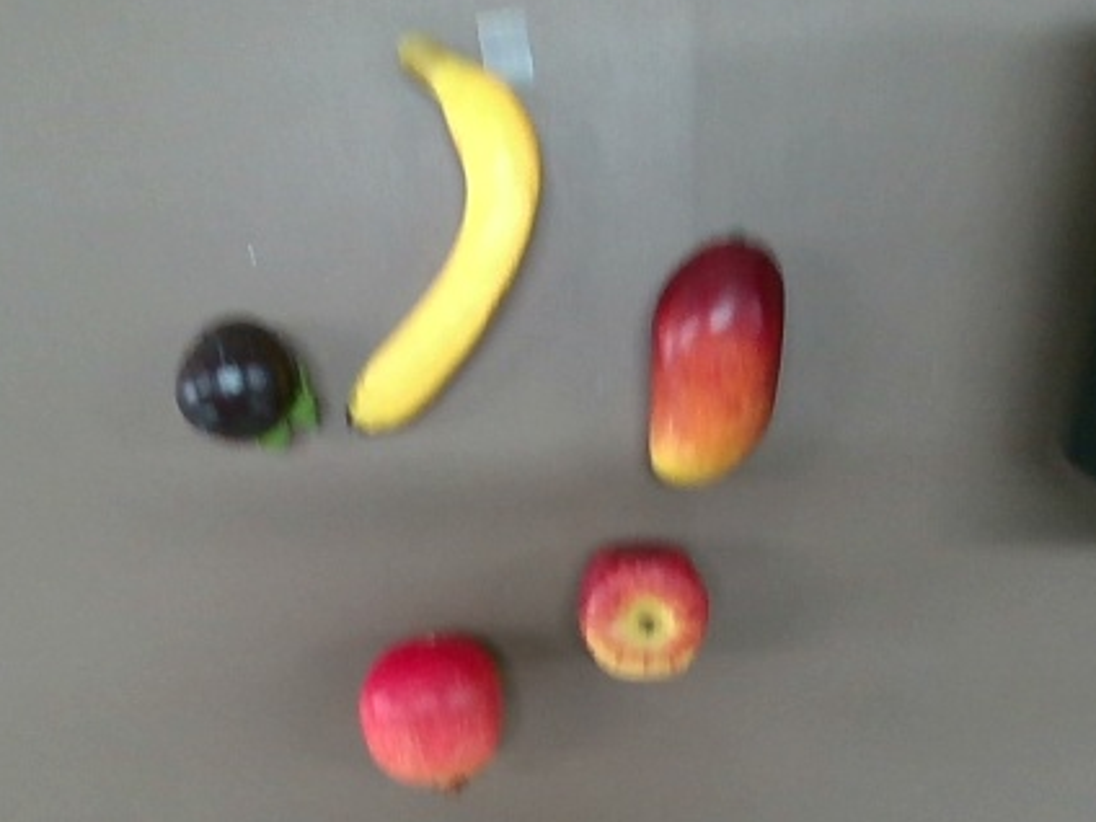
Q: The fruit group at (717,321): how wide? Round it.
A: roughly 6 centimeters
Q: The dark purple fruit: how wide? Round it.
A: roughly 5 centimeters
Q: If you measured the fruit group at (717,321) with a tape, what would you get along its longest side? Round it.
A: roughly 11 centimeters
